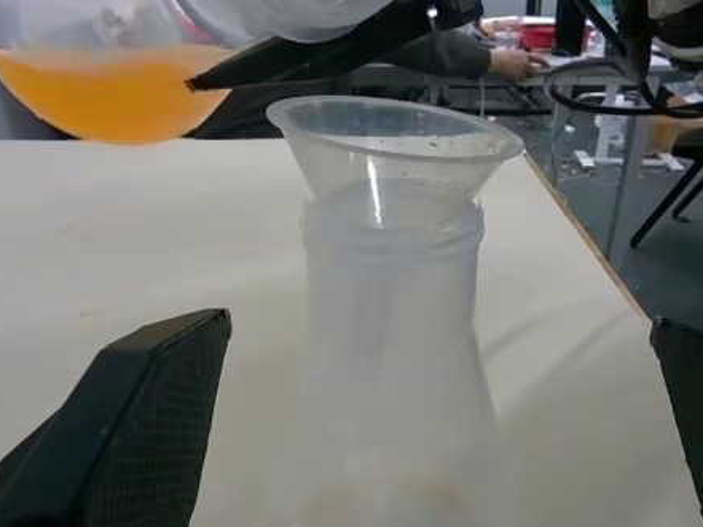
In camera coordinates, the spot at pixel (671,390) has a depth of nine centimetres.
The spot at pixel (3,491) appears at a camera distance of six centimetres.
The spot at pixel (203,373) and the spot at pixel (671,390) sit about seven centimetres from each other.
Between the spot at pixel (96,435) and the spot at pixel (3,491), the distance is one centimetre.
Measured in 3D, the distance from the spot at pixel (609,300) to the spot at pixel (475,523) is twenty-one centimetres.
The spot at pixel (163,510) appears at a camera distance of seven centimetres.
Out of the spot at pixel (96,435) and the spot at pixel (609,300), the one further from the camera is the spot at pixel (609,300).
